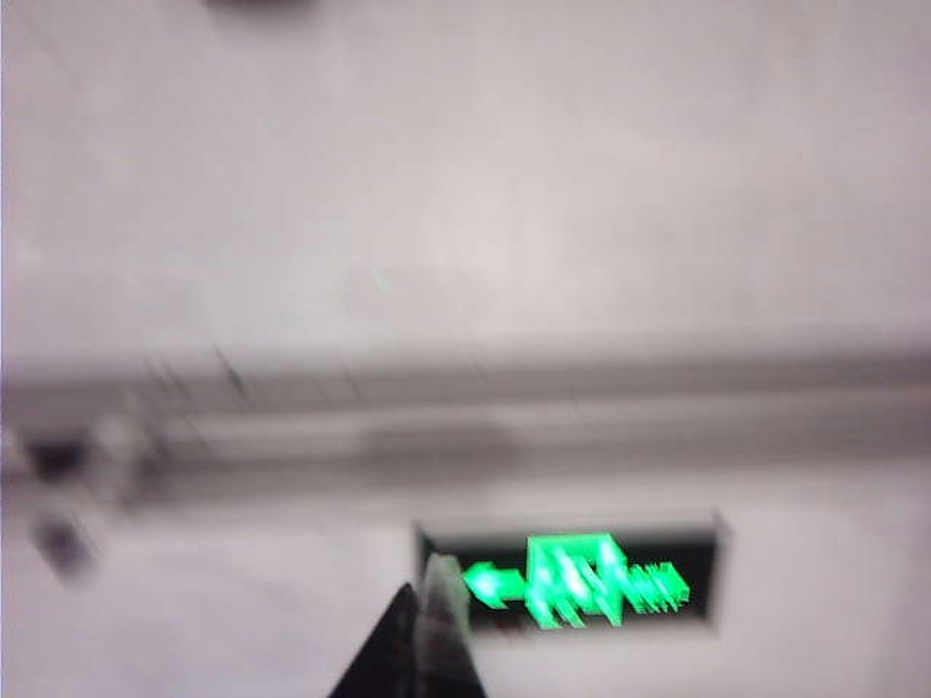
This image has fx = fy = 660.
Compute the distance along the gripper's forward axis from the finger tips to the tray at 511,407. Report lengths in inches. 9.9
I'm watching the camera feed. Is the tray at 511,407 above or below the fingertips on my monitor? above
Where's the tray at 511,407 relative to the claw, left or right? right
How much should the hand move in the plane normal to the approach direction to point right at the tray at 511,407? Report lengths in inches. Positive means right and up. (1.0, -6.0)
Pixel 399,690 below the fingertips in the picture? yes
